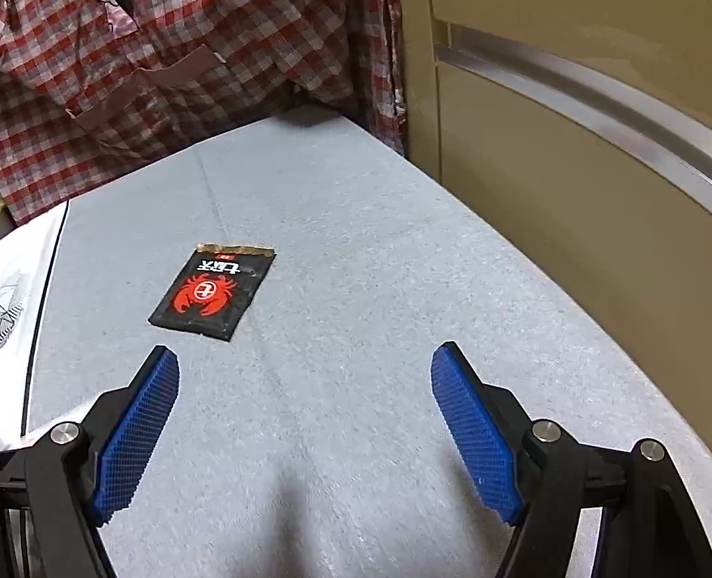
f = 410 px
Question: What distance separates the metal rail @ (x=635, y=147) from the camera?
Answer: 177 millimeters.

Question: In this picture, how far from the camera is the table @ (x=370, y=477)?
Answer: 193 millimeters.

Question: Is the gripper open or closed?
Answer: The gripper is open, with its two fingers apart.

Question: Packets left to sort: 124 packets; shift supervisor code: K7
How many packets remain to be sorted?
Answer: There are 124 packets left to sort.

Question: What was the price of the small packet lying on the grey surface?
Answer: Cannot be determined from the photo.

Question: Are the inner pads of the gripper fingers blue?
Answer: Yes, they are blue.

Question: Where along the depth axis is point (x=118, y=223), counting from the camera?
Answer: 382 millimeters.

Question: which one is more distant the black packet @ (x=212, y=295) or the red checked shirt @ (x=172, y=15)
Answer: The red checked shirt.

